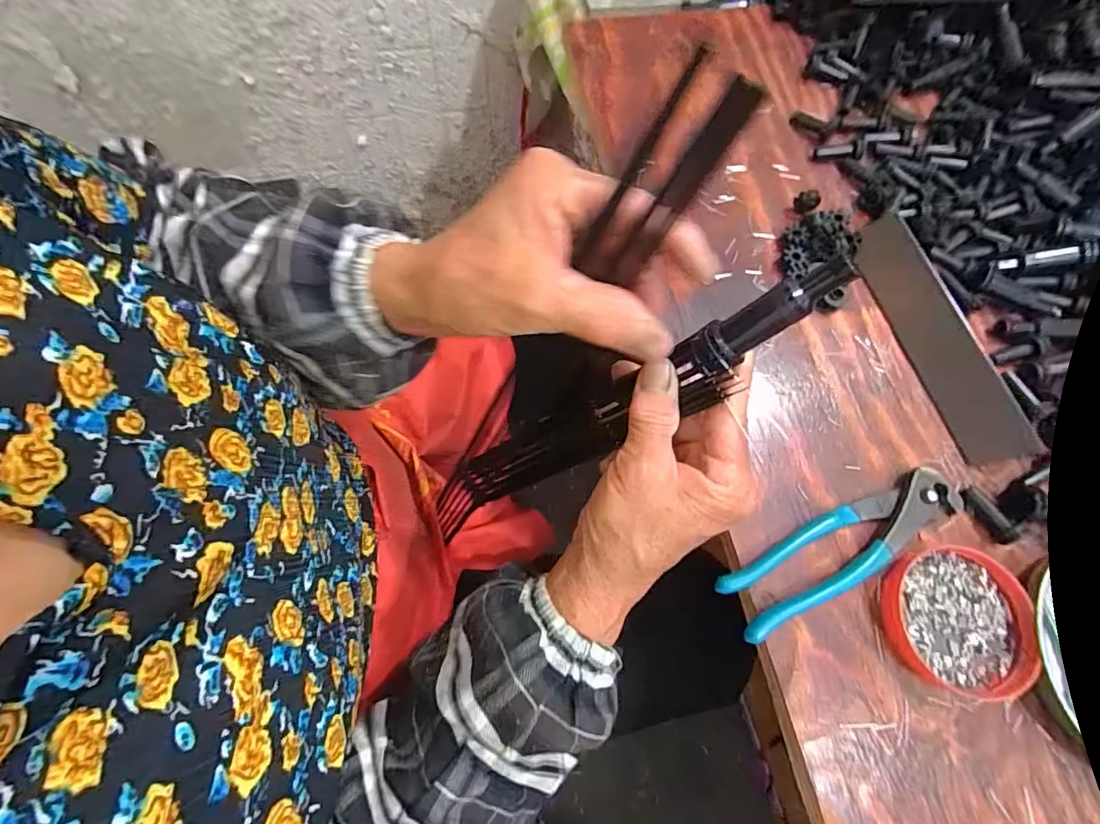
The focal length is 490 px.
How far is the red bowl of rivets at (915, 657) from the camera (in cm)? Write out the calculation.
Opposite edges: (879, 623), (1034, 623)
Physical span across the view: about 9.0 cm
Span in pixels = 1034 - 879 = 155 px
Distance = focal length * physical span / span in pixels = 490 * 9.0 / 155 = 28.5 cm
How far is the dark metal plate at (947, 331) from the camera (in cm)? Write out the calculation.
Opposite edges: (866, 226), (1013, 459)
Physical span across the view: about 19.6 cm
Span in pixels = sqrt((1013 - 866)^2 + (459 - 226)^2) = 275 px
Distance = focal length * physical span / span in pixels = 490 * 19.6 / 275 = 34.9 cm
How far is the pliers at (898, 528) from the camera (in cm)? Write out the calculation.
Opposite edges: (744, 633), (963, 502)
Physical span across the view: about 15.4 cm
Span in pixels = sqrt((963 - 744)^2 + (633 - 502)^2) = 255 px
Distance = focal length * physical span / span in pixels = 490 * 15.4 / 255 = 29.6 cm
